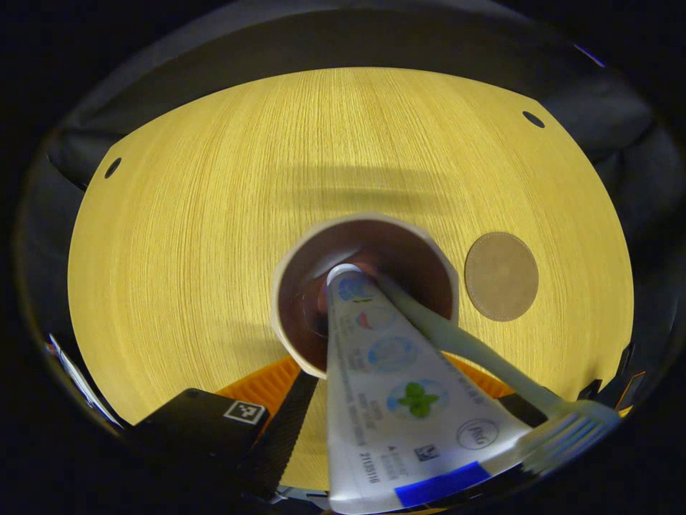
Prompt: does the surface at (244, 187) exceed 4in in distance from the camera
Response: Yes

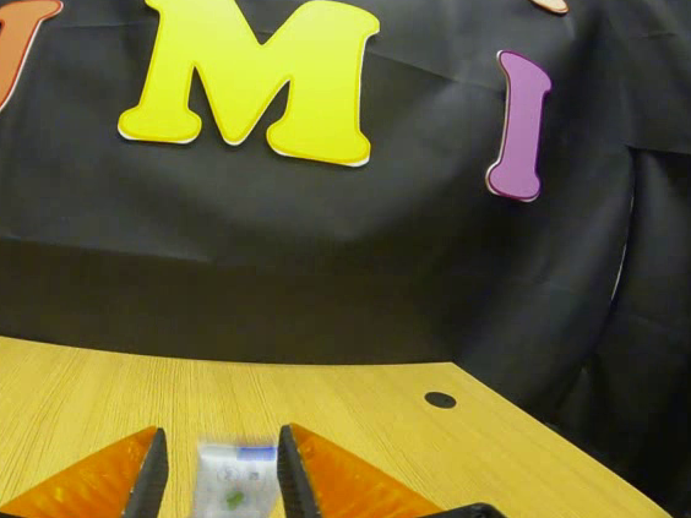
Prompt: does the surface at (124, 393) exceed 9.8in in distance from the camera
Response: Yes

